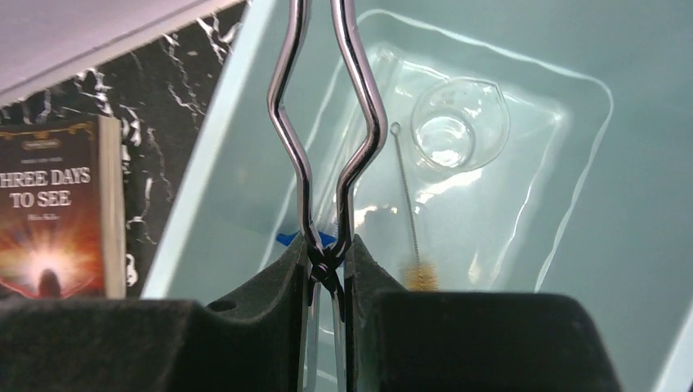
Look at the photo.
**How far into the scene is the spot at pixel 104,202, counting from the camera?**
11.9 inches

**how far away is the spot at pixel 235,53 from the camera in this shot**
6.0 inches

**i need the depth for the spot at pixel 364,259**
4.3 inches

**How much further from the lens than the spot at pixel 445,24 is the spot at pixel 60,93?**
3.4 inches

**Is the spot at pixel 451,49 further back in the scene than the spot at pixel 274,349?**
yes

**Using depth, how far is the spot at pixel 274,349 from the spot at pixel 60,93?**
15.3 inches

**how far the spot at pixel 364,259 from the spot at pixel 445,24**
7.9 inches

